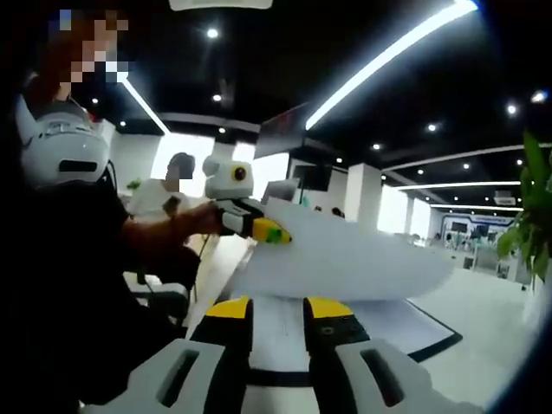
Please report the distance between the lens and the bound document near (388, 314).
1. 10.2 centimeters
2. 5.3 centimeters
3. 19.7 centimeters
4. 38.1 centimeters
3
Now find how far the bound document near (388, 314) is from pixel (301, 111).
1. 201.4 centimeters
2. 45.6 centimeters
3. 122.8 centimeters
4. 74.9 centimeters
3
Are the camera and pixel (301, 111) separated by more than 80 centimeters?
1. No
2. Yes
2
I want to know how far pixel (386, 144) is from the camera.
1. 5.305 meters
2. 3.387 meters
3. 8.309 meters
2
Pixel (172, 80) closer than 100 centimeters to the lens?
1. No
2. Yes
1
